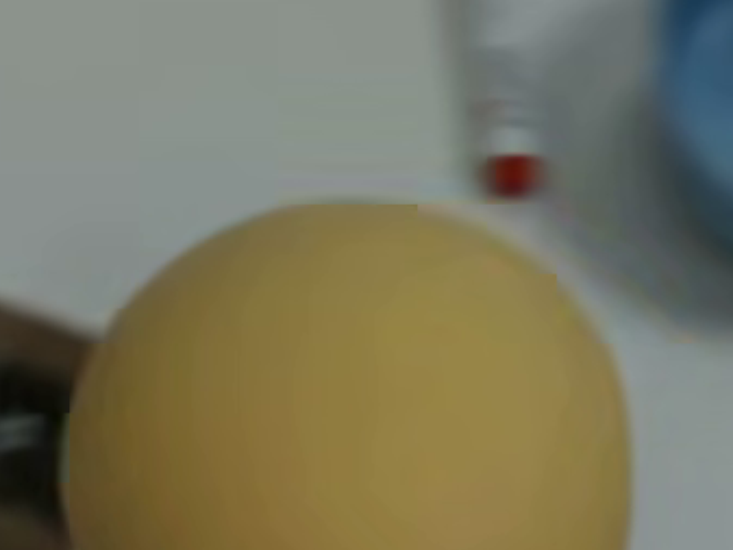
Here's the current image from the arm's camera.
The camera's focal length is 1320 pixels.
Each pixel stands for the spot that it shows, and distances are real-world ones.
[request] What is the direct line distance between pixel [601, 309] and pixel [103, 246]? No need to be exact.
[reply] Approximately 15 cm.
[request] Camera-to-pixel [183, 181] range? No need to be exact.
[reply] Approximately 40 cm.
[request] Looking at this photo, what's the depth of pixel [257, 146]? No need to be exact.
[reply] Approximately 40 cm.
